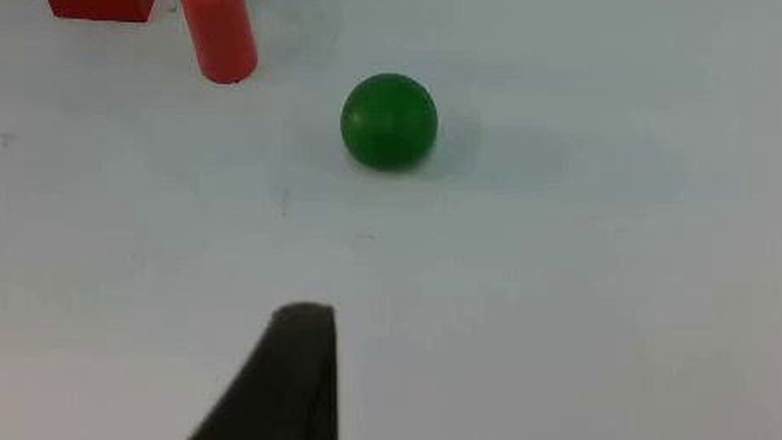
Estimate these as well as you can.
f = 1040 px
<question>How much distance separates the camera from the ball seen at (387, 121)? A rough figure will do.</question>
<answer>Maybe 44 cm.</answer>
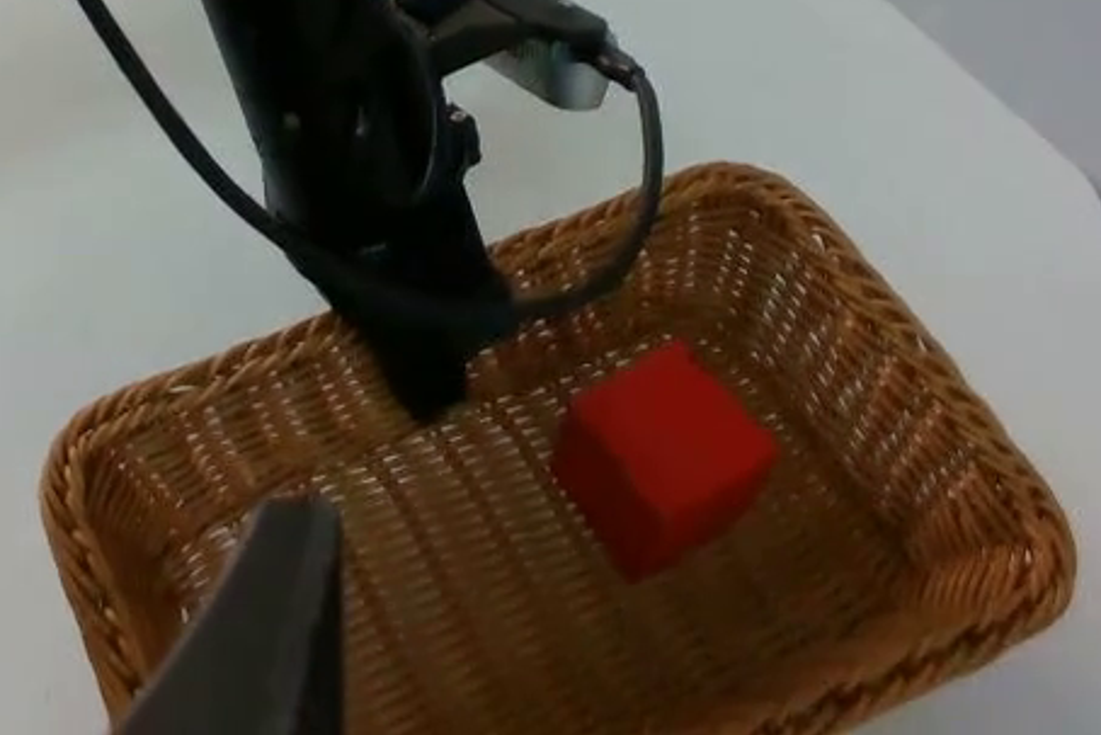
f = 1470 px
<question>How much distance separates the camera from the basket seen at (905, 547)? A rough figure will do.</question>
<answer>Maybe 52 cm.</answer>
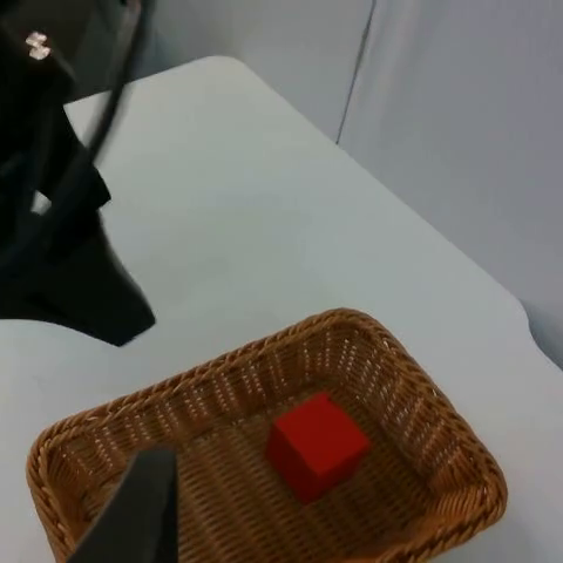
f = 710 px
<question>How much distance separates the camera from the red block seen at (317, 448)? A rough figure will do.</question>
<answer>Maybe 48 cm.</answer>
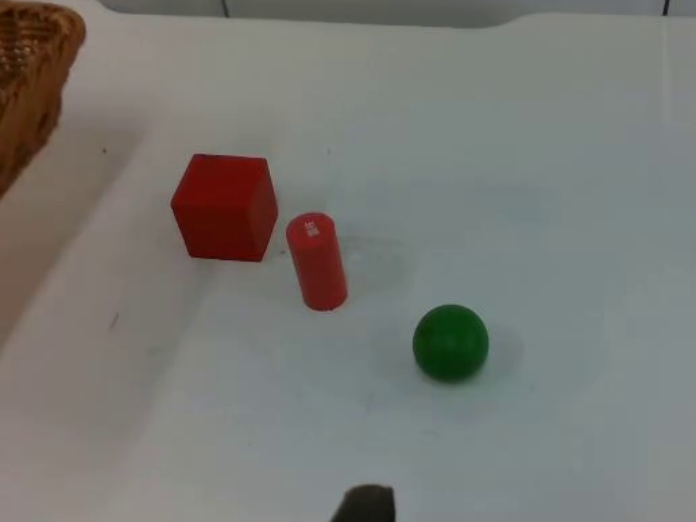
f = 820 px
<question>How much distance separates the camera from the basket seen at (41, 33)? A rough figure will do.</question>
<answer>Maybe 52 cm.</answer>
